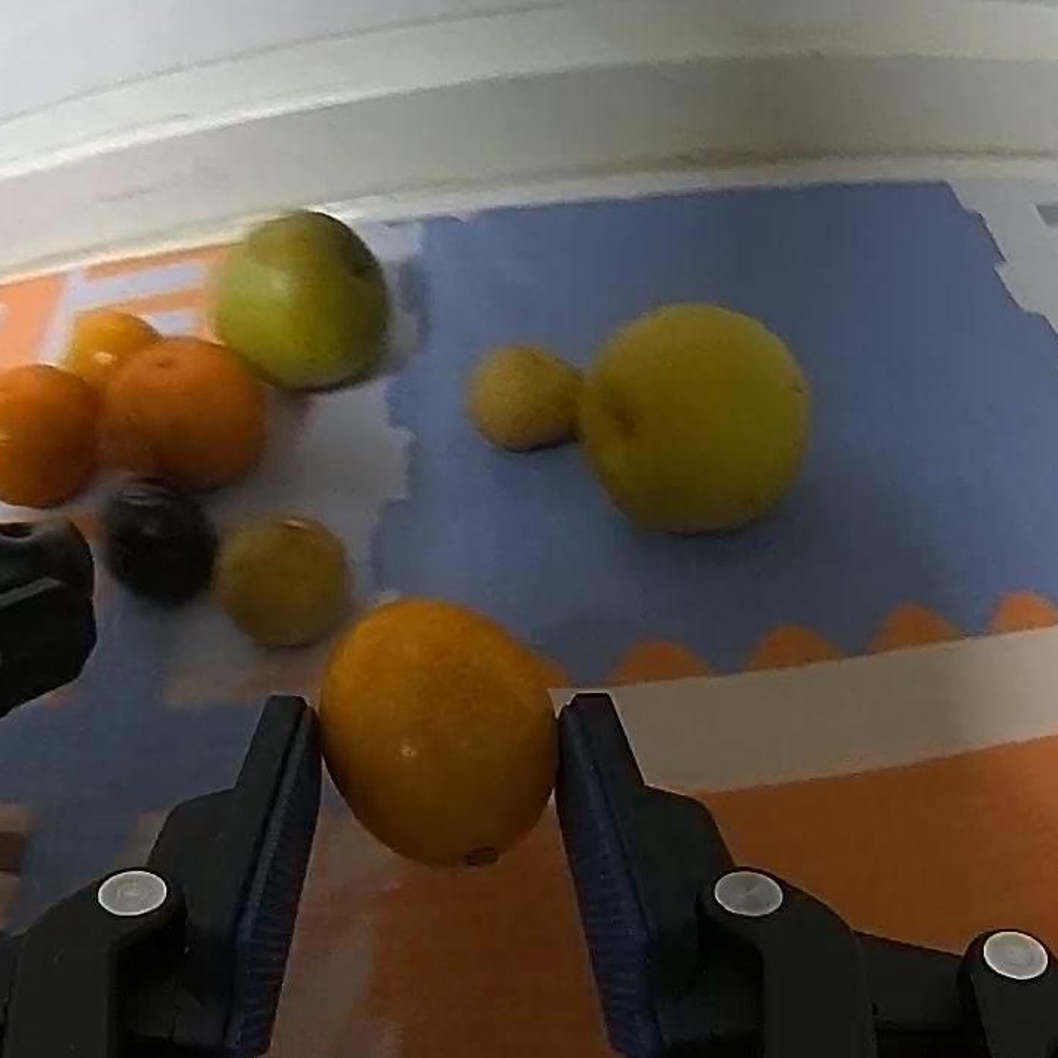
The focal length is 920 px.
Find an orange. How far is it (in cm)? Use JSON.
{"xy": [437, 732], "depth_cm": 11.6}
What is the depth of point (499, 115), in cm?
30.7
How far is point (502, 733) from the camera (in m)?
0.116
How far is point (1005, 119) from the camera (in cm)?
28.5
